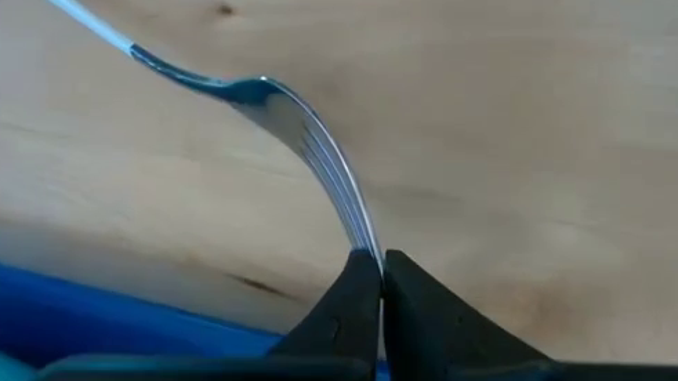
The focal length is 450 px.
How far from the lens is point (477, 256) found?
0.126 m

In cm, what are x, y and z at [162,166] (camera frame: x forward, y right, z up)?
(15.1, -6.0, 0.8)

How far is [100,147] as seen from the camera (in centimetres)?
15.8

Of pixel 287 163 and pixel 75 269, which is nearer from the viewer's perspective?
pixel 287 163

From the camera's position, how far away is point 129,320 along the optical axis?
0.553ft

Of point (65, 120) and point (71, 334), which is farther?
point (71, 334)

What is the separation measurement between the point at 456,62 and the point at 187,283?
0.121 meters

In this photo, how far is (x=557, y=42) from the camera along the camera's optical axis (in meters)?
0.104

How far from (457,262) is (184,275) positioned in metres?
0.098

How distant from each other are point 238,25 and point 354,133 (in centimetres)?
4.5

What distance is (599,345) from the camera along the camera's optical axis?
0.123m

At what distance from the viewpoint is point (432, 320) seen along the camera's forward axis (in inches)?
2.75

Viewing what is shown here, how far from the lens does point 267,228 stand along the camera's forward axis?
14.6 centimetres

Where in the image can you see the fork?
(304, 147)

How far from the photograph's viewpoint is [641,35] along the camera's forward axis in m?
0.098

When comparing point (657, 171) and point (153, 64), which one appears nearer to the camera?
point (657, 171)

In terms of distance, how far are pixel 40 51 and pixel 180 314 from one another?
0.104 metres

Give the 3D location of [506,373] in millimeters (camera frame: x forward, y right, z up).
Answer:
(44, 16, -18)
